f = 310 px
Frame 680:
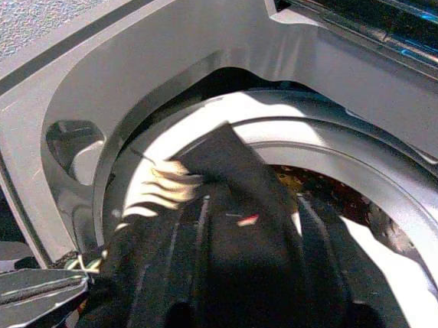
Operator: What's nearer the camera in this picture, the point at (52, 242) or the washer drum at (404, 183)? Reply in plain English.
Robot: The point at (52, 242).
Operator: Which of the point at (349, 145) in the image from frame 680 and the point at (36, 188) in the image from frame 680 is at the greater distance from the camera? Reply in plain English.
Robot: The point at (349, 145) in the image from frame 680 lies farther out.
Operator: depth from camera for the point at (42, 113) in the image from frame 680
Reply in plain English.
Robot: The camera is 20.2cm from the point at (42, 113) in the image from frame 680.
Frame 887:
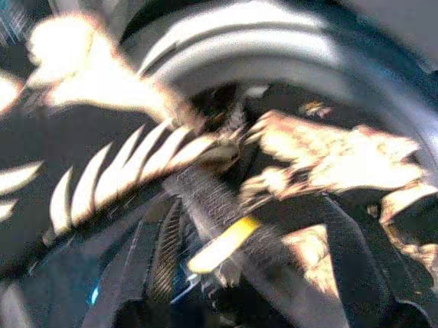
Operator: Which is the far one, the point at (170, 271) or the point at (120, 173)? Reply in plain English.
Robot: It would be the point at (120, 173).
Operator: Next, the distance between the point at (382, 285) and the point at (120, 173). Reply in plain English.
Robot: It's about 9.8cm.
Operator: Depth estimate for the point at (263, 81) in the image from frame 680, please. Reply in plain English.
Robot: Close to 36.7cm.
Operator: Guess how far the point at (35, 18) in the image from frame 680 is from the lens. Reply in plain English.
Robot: 33.7cm from the camera.
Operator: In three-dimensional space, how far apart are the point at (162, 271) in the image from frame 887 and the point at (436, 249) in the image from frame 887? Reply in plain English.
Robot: Around 29.2cm.
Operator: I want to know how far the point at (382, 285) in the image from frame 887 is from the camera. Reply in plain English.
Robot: Around 7.1cm.
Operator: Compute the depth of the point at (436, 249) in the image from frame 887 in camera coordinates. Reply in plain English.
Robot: Roughly 27.7cm from the viewpoint.
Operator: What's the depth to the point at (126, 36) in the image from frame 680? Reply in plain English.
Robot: Its depth is about 23.6cm.
